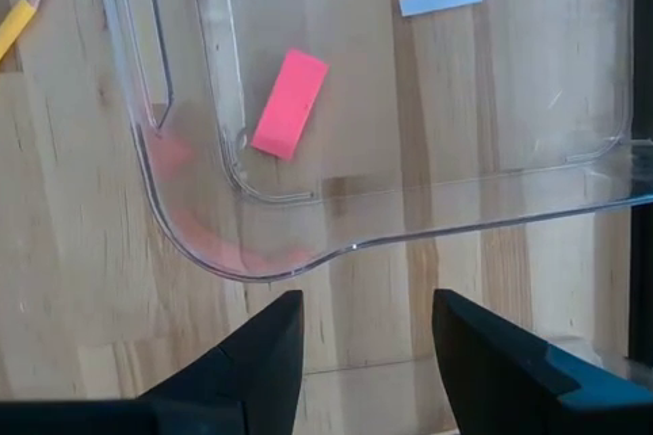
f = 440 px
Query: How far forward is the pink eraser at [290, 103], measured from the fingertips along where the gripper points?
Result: Estimated 0.133 meters.
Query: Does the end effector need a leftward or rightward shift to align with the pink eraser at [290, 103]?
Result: Left, that's it.
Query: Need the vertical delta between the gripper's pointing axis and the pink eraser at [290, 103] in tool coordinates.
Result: Approximately 0.040 meters up.
